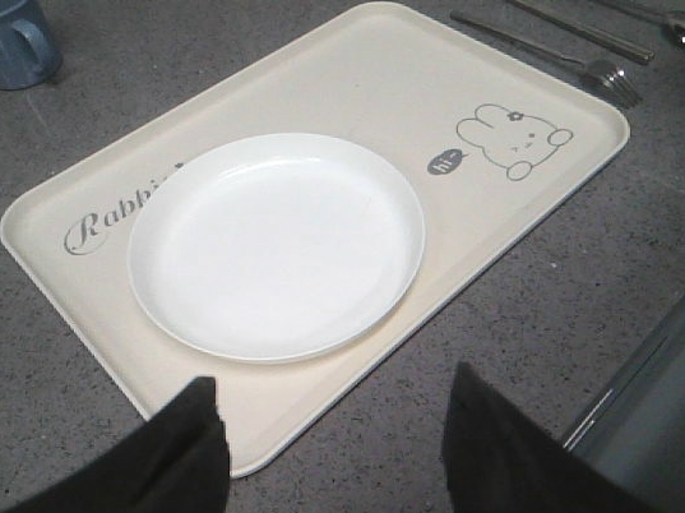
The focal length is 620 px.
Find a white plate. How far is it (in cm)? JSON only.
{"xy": [277, 248], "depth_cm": 40.1}
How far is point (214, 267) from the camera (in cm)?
39.5
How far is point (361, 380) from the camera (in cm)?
34.3
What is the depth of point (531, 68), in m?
0.488
